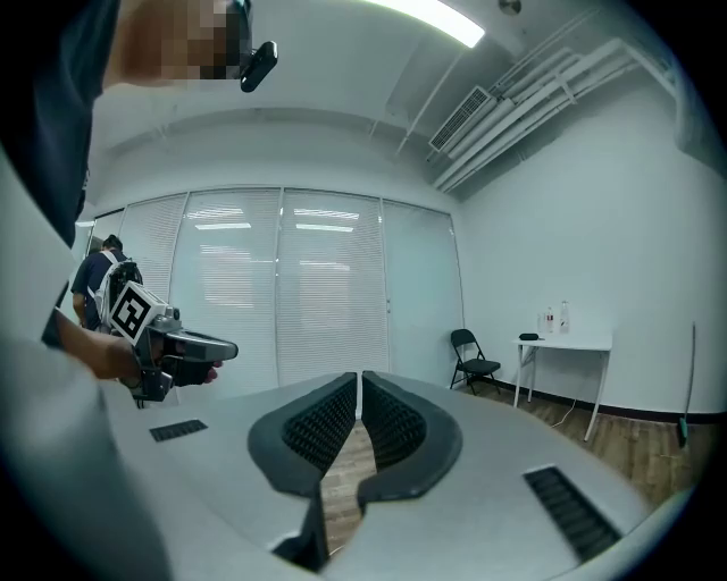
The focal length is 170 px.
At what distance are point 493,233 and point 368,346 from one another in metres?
2.11

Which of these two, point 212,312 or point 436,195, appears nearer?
point 212,312

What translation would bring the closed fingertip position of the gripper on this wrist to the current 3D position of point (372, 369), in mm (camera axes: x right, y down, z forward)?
(98, 787, 1557)

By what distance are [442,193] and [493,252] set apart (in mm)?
1176

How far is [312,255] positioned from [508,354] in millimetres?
2507

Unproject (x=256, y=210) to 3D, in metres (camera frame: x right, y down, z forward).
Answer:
(-1.098, -0.797, 1.506)

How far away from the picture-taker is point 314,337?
1.54m

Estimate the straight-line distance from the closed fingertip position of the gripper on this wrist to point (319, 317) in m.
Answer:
1.55

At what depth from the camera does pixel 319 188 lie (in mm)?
1718

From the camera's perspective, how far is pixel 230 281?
4.476 ft

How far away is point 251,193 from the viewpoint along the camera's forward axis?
4.938 feet

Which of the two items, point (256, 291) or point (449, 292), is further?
point (449, 292)

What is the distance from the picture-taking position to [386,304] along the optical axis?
1805 mm

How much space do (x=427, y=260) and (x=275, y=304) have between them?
178.5cm

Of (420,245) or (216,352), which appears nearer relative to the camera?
(216,352)

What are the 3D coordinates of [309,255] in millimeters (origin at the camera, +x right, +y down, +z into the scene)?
(-527, -316, 1627)

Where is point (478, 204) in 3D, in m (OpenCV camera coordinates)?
(1.659, -1.196, 2.046)

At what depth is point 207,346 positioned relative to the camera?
0.608 feet

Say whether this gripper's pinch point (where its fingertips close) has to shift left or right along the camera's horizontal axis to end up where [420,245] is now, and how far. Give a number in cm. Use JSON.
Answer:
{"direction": "right", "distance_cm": 72.8}

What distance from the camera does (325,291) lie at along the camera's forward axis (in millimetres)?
1632

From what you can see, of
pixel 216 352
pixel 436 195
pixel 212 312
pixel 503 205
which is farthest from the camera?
pixel 436 195

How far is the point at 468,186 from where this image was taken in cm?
218.3

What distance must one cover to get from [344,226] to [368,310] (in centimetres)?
93.0

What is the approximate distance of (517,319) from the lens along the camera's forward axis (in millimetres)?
1561

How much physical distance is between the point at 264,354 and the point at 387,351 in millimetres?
1222

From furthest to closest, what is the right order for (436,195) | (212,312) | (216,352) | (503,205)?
(436,195)
(503,205)
(212,312)
(216,352)

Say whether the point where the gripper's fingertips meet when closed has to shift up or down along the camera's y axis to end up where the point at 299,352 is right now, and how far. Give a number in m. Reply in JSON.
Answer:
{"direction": "down", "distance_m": 0.547}
